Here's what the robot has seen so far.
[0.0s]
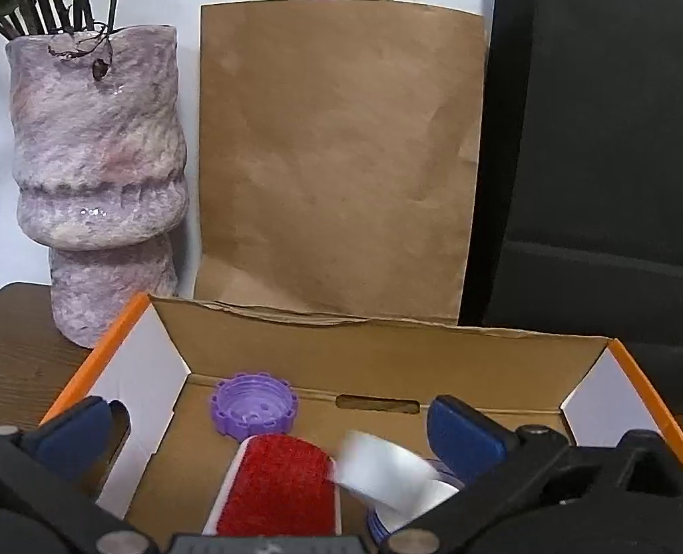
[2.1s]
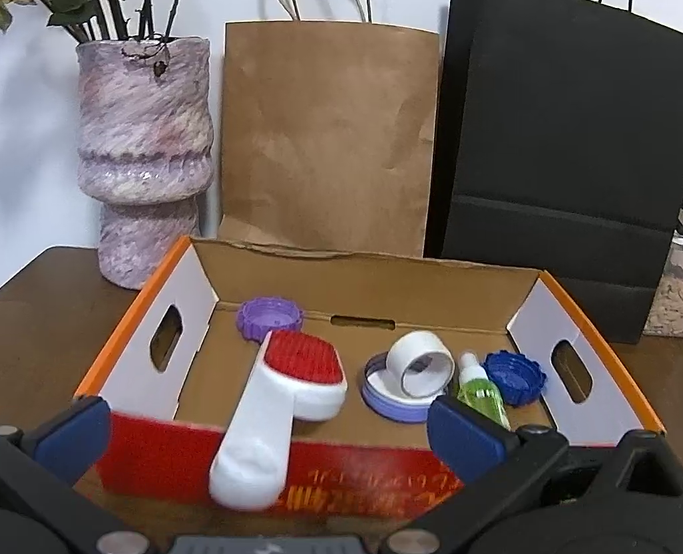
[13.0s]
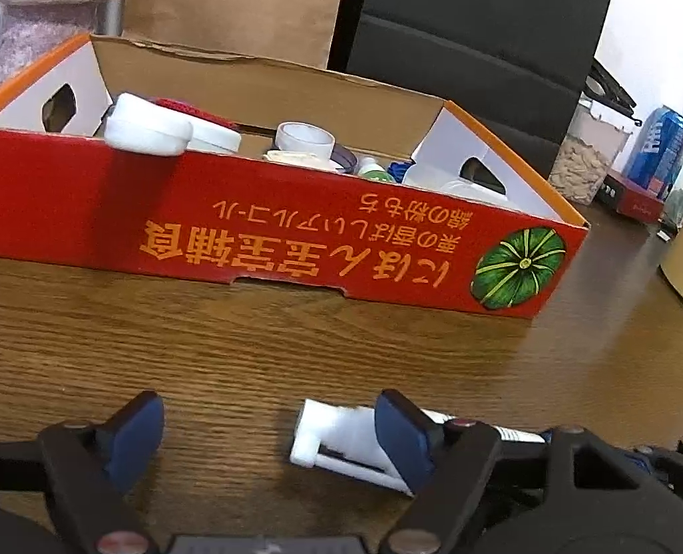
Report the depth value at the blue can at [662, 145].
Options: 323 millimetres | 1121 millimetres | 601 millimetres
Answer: 601 millimetres
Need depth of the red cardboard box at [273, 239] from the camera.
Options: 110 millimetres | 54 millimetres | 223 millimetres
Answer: 223 millimetres
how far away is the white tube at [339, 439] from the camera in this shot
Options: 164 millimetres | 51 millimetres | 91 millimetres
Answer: 164 millimetres
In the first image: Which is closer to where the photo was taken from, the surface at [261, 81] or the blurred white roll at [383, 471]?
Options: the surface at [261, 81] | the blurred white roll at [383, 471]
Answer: the blurred white roll at [383, 471]
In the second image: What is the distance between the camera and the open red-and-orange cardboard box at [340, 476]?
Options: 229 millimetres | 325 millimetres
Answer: 229 millimetres
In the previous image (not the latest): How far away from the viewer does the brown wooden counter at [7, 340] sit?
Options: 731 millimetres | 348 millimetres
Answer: 348 millimetres
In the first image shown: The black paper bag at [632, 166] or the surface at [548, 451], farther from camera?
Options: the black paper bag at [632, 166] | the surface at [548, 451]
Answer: the black paper bag at [632, 166]
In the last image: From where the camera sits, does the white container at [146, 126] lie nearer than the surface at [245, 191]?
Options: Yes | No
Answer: Yes
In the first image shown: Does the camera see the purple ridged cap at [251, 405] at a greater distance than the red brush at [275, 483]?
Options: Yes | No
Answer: Yes
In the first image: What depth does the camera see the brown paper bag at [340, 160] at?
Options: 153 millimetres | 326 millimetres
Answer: 326 millimetres
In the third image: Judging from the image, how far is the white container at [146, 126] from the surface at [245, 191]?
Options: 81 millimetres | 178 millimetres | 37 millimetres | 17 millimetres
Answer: 81 millimetres
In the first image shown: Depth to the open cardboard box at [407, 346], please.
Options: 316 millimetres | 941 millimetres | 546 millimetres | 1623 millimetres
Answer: 316 millimetres
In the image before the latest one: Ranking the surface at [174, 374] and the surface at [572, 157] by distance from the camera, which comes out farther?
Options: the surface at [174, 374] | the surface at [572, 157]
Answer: the surface at [572, 157]
